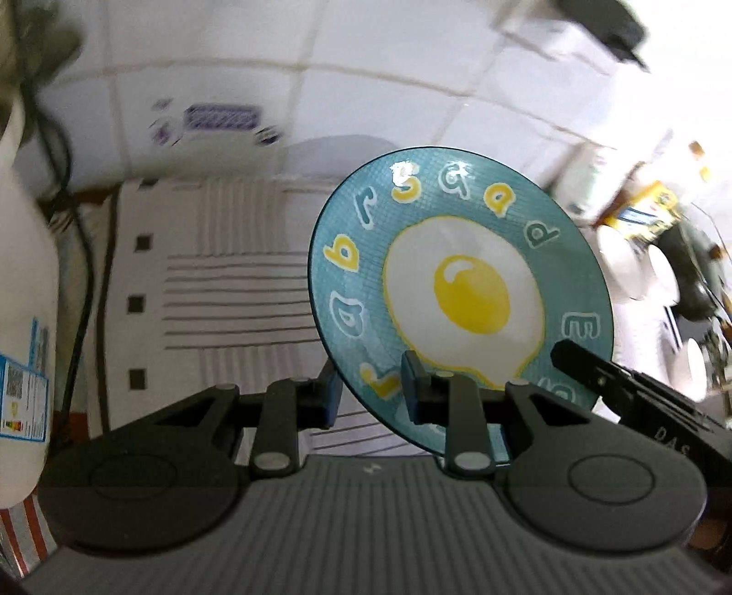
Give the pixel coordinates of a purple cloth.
no purple cloth in view
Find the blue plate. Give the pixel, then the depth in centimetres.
[462, 293], 20 cm
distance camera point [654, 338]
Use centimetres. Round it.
47
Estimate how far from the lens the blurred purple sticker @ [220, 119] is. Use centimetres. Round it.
24
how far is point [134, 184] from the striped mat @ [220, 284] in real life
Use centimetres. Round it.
14
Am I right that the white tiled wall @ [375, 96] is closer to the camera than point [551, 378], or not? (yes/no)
no
